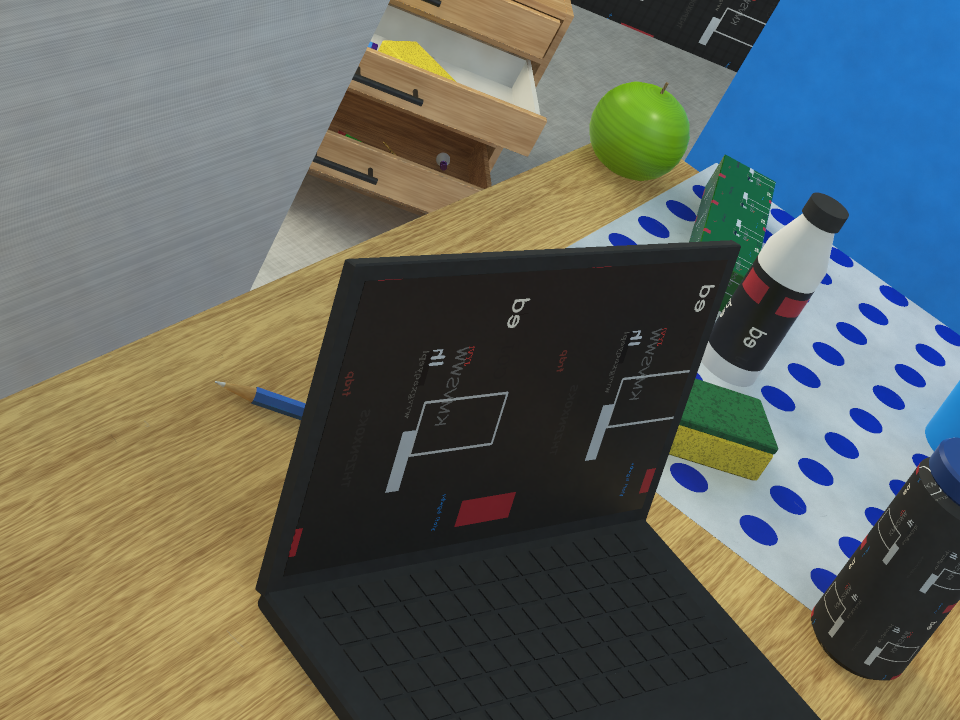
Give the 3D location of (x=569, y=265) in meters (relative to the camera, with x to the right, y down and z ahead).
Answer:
(0.048, -0.051, 1.100)

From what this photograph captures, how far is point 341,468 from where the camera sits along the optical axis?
1048 mm

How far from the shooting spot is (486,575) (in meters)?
1.148

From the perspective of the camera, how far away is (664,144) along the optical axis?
1.637 m

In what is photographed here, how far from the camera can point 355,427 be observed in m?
1.041

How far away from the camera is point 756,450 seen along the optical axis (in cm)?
137.1

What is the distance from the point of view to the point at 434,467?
1.100m

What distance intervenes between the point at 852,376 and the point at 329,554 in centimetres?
63.2

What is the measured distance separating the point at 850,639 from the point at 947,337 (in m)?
0.538

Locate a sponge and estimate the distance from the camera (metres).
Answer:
[725,431], 1.358 metres

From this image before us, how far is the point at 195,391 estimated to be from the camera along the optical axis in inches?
46.64

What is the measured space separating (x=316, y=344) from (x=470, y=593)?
0.746 feet

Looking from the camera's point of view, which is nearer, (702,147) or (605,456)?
(605,456)

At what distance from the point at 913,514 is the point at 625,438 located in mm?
175

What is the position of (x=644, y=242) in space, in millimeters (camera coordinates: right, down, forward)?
(129, -92, 1602)

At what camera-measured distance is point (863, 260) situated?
78.71 inches

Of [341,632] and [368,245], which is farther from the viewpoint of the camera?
[368,245]

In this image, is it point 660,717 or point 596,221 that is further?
point 596,221
